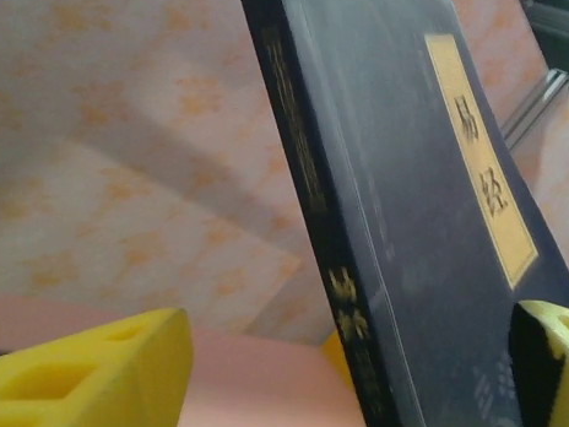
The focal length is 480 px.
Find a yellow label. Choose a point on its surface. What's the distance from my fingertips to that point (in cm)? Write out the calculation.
Where the fingertips would meet: pixel (355, 328), depth: about 9.4 cm
Yellow label: pixel (511, 241), depth: about 17.0 cm
Ahead = object depth - fingertip depth = 17.0 - 9.4 = 7.6 cm
Right of the fingertips: about 5.6 cm
Down from the fingertips: about -0.2 cm
Distance = sqrt(ahead^2 + right^2 + down^2) = sqrt(7.6^2 + 5.6^2 + (-0.2)^2) = 9.4 cm
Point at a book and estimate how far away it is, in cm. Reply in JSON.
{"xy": [431, 237], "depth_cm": 12.1}
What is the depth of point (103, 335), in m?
0.078
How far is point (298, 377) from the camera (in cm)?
40.5
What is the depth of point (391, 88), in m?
0.126
